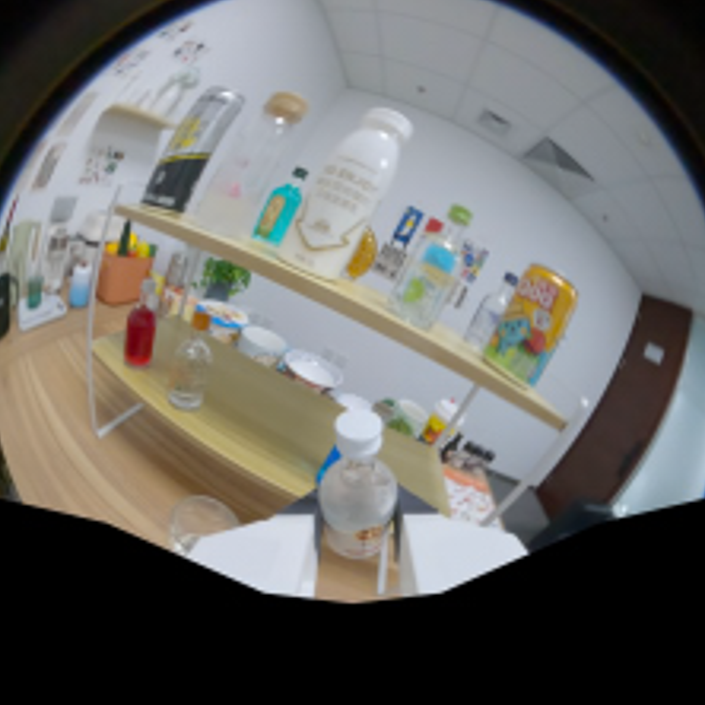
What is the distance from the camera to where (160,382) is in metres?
0.248

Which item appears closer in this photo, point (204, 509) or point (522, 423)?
point (204, 509)

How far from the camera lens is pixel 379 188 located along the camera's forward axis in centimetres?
17.2

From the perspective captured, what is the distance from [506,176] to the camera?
158.7 centimetres

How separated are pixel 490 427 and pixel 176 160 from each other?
2.544 m

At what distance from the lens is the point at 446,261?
17.5 cm

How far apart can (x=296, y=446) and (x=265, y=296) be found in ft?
6.475

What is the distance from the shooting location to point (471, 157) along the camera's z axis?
5.208 ft

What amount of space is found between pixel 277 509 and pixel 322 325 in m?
1.788

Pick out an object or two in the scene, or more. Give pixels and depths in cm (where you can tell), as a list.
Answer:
- wooden table (77, 458)
- small clear bottle (357, 503)
- shelf (300, 290): 16.9 cm
- empty glass (201, 519)

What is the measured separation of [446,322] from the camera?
1963 millimetres

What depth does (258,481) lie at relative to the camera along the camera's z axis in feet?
0.716

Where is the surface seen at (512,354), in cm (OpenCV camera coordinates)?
(11.9, 0.1, 18.2)

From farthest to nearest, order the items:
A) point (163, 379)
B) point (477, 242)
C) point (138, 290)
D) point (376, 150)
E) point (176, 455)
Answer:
point (477, 242), point (138, 290), point (176, 455), point (163, 379), point (376, 150)

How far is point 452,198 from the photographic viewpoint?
5.611 ft

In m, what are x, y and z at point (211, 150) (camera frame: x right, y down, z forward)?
(-0.138, -0.198, 0.188)

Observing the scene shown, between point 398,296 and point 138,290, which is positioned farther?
point 138,290

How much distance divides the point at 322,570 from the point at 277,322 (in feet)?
6.505
